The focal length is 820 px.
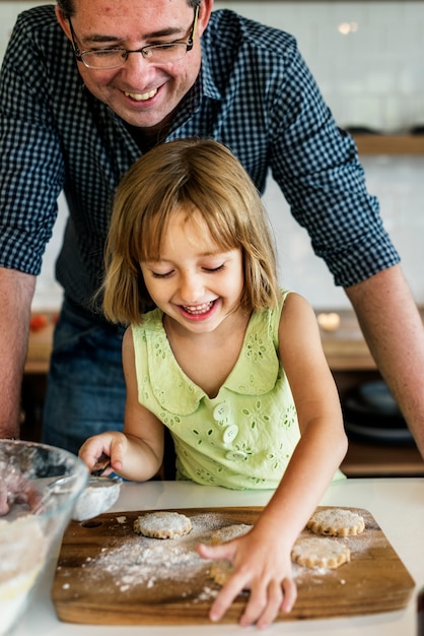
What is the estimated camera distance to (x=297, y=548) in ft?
3.51

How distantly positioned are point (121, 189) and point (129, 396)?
376 mm

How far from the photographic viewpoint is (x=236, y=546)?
101 centimetres

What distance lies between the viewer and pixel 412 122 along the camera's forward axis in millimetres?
3299

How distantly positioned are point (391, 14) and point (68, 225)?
1815 millimetres

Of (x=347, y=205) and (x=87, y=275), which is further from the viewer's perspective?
(x=87, y=275)

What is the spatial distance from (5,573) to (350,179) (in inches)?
41.5

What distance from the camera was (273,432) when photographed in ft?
4.77

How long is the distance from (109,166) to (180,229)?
0.49 metres

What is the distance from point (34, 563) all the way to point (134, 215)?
2.04 feet

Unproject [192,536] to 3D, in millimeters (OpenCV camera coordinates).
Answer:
(-27, 303, 1145)

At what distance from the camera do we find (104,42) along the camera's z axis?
4.52 ft

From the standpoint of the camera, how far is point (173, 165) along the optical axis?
53.2 inches

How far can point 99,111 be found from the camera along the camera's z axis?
5.57 feet

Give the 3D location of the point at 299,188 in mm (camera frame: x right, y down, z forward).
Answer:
(174, -257, 1639)

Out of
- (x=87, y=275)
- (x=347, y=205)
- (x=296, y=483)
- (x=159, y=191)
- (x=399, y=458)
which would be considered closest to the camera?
(x=296, y=483)

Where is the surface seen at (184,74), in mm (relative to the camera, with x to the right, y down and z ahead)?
(-49, -428, 1453)

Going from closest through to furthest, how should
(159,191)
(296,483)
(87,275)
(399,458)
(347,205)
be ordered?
(296,483) → (159,191) → (347,205) → (87,275) → (399,458)

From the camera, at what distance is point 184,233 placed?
1.28m

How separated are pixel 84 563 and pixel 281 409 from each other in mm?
508

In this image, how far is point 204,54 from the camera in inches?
64.1

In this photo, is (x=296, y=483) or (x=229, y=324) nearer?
(x=296, y=483)

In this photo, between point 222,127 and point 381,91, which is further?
point 381,91
